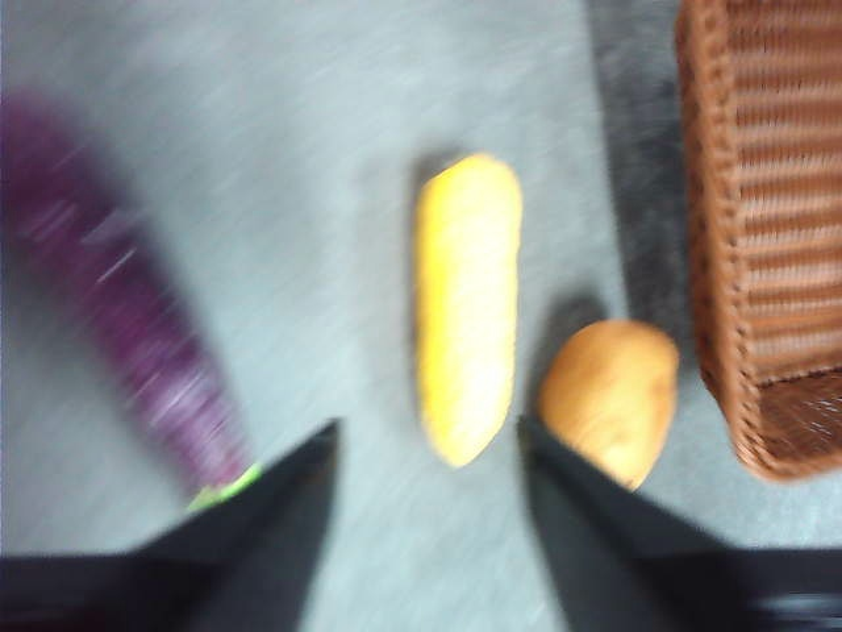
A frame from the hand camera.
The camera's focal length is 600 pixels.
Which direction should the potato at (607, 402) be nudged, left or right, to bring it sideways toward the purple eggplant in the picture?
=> left
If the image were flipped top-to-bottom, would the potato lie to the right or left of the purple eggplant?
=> right
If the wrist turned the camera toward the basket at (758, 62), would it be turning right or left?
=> right
